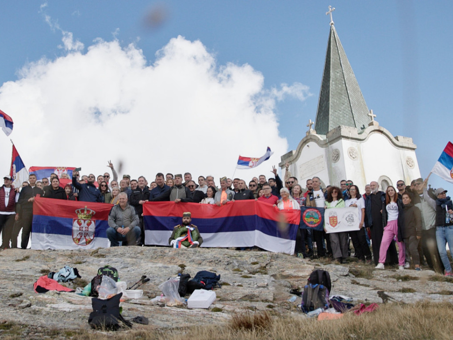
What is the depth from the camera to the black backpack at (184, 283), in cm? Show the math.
Edges: (184, 273), (183, 297)
True size parallel to the image plane ≈ 35.9 cm
Size in pixels = √((184 - 183)² + (297 - 273)²) = 24 px
Focal length ≈ 460 px
Depth = focal length · true size / size in pixels = 460 · 35.9 / 24 = 688.1 cm
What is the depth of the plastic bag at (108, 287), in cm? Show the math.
Edges: (103, 275), (103, 299)
True size parallel to the image plane ≈ 35.3 cm
Size in pixels = 299 - 275 = 24 px
Depth = focal length · true size / size in pixels = 460 · 35.3 / 24 = 676.6 cm
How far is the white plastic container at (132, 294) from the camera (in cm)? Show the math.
Edges: (123, 294), (142, 294)
True size parallel to the image plane ≈ 30.2 cm
Size in pixels = 142 - 123 = 19 px
Depth = focal length · true size / size in pixels = 460 · 30.2 / 19 = 731.2 cm
